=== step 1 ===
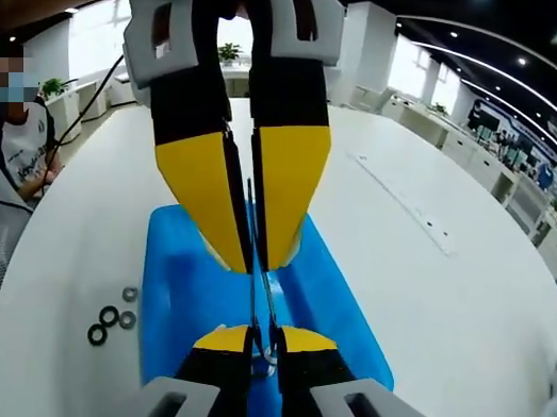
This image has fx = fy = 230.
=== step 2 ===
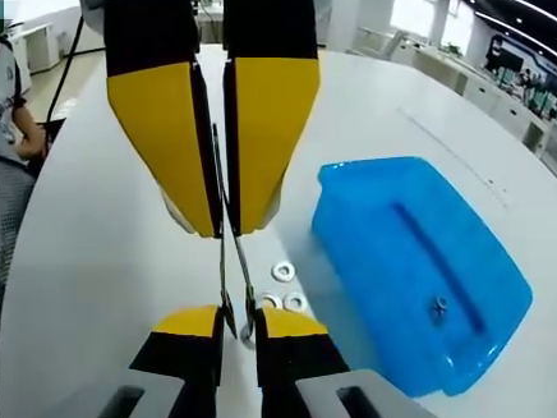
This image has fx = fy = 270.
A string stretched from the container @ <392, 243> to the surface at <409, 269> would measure 3 cm.
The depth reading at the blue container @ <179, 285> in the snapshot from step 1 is 16 cm.
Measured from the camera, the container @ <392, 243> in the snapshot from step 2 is 21 cm away.
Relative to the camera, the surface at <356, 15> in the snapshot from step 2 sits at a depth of 310 cm.
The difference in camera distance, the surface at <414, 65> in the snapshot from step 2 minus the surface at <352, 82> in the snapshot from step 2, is 193 cm.
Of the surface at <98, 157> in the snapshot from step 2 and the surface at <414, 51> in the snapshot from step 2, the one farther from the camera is the surface at <414, 51> in the snapshot from step 2.
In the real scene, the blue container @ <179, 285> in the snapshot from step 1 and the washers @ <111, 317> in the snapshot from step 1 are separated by 7 cm, point to point.
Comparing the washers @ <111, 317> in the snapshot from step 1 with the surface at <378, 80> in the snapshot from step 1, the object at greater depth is the surface at <378, 80> in the snapshot from step 1.
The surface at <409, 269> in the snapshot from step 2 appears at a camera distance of 20 cm.
